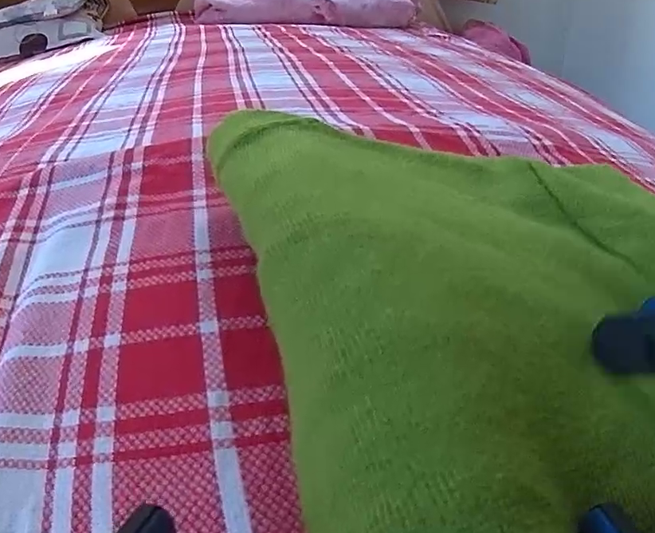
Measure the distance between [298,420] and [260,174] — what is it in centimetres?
11.8

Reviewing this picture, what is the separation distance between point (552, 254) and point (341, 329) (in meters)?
0.097

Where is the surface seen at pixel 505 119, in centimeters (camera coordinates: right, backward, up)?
(17.8, -46.9, 16.0)

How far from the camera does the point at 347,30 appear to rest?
1041 millimetres

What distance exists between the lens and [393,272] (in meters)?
0.140

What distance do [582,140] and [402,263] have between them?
0.410m

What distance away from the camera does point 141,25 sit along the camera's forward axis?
1197 millimetres

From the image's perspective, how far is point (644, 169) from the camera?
0.419 m

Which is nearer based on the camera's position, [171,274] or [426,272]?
[426,272]

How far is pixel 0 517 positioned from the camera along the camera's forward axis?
117 mm

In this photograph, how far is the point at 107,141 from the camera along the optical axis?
37.7cm

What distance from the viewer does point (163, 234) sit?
25.4 cm

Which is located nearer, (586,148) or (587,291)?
(587,291)

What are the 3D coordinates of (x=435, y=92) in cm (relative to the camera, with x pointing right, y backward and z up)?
(12.1, -54.3, 21.0)

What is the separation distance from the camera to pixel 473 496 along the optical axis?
0.088 meters

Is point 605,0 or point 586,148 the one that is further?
point 605,0

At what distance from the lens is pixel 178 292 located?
0.215 metres

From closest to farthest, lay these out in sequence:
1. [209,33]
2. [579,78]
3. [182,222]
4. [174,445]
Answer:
[174,445], [182,222], [209,33], [579,78]

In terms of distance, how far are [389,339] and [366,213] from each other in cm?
5.8

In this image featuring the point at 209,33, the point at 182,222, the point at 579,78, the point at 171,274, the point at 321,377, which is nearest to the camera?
the point at 321,377

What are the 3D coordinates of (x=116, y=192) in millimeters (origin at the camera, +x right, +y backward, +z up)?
(-134, -290, 52)

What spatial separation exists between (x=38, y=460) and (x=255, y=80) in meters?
0.485

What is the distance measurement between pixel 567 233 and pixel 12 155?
434mm
